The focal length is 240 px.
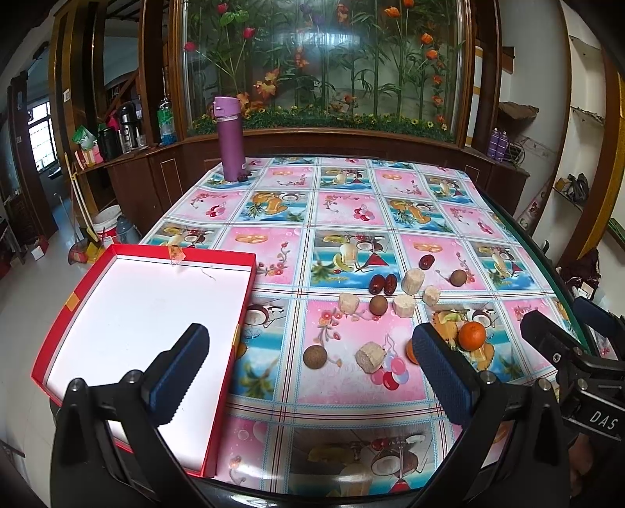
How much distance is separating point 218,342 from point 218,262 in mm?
118

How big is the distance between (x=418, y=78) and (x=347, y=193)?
120.7cm

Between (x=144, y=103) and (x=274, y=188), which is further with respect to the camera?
(x=144, y=103)

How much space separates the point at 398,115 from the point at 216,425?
154.0 cm

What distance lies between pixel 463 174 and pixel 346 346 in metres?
0.65

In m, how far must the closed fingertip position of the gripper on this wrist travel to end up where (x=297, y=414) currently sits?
0.10

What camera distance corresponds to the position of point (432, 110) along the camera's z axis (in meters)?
1.13

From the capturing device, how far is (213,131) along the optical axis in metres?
1.20

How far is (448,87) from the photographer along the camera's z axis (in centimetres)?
101.5

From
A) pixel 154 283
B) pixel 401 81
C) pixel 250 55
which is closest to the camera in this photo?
pixel 154 283

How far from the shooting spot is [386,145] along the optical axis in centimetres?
119.3

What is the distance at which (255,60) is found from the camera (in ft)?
3.17

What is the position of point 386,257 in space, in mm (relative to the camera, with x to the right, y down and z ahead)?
(109, 0, 331)

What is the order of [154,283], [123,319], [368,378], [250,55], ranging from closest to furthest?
[368,378], [123,319], [154,283], [250,55]

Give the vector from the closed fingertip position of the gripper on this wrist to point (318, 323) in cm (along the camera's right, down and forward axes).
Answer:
(1.0, 3.5, 11.6)

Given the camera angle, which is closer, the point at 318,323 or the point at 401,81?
the point at 318,323

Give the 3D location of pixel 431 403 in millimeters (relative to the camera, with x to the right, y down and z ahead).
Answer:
(112, 133, 169)

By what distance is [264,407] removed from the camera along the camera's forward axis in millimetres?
174

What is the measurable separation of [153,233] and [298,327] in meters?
0.31

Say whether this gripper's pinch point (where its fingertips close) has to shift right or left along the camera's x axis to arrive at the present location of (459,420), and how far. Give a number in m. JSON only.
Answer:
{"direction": "right", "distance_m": 0.050}

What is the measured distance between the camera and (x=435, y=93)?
1059 mm

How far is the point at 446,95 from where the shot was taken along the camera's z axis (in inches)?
41.40

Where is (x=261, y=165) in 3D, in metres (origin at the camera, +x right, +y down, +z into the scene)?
(-0.134, -0.259, 0.630)

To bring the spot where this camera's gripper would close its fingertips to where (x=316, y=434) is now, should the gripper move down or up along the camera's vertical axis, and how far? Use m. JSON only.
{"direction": "down", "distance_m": 0.108}

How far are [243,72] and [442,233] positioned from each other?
51.83 inches

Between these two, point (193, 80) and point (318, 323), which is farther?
point (193, 80)

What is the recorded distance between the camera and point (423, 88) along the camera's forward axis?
105.7 cm
